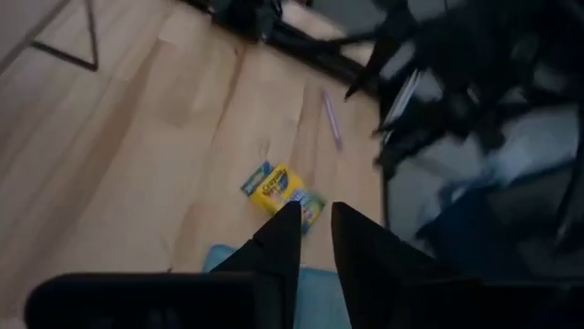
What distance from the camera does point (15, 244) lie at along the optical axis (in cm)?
30.4

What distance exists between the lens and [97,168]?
0.369 meters

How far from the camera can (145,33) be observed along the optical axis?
1.604ft

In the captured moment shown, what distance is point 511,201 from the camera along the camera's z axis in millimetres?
1148

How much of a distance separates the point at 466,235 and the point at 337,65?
0.874m

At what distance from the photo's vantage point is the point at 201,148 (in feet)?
1.465

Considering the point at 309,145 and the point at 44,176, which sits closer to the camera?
the point at 44,176

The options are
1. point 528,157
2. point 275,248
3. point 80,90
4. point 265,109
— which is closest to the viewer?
point 275,248

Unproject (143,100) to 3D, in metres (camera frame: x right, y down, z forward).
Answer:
(-0.218, -0.093, 0.436)

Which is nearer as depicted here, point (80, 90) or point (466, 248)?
point (80, 90)

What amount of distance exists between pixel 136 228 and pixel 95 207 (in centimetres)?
5.2

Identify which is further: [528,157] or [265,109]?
[528,157]

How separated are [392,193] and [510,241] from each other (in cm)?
80.4

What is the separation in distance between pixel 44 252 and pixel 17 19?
0.225 metres

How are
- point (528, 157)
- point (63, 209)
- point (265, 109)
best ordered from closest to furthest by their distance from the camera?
point (63, 209), point (265, 109), point (528, 157)

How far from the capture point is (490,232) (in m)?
1.113

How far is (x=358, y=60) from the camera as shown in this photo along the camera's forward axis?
0.713 meters

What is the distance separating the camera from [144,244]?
0.358 meters

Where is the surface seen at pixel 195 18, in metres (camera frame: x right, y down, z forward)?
(-0.180, -0.273, 0.558)

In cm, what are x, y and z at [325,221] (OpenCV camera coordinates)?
(5.6, 9.5, 49.7)

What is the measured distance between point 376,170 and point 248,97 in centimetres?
29.2

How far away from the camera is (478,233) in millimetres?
1119

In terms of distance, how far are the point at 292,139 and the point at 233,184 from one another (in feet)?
0.487
